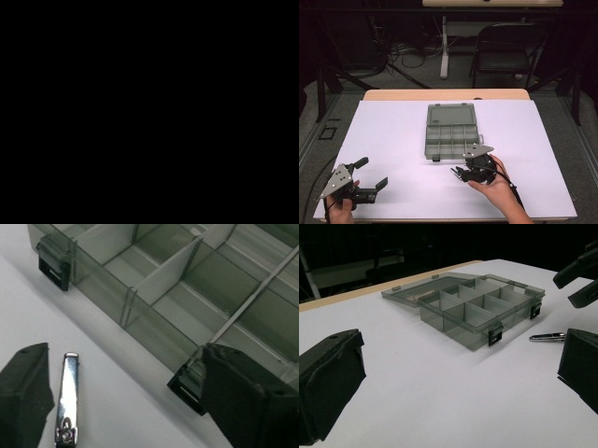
> Estimate the true distance between the surface at (11, 315) and the small silver nail clipper @ (66, 400). Reply in plain English.
Straight-line distance, the surface at (11, 315) to the small silver nail clipper @ (66, 400): 7 cm.
> How far off is the surface at (11, 315) from whoever took this picture? Answer in a sentence.
The distance between the lens and the surface at (11, 315) is 18 cm.
> Give the range difference of the small silver nail clipper @ (66, 400) relative to the surface at (240, 355). Answer in a sentence.
The depth gap between the surface at (240, 355) and the farther small silver nail clipper @ (66, 400) is 6 cm.
> Give me the direct distance from the surface at (46, 238) to the surface at (240, 355). Answer in a sentence.
The segment joining the surface at (46, 238) and the surface at (240, 355) has a length of 14 cm.
> Which is at less depth: the surface at (6, 296) or the surface at (60, 440)? Answer in a sentence.
Of the surface at (6, 296) and the surface at (60, 440), nearest the camera position is the surface at (60, 440).
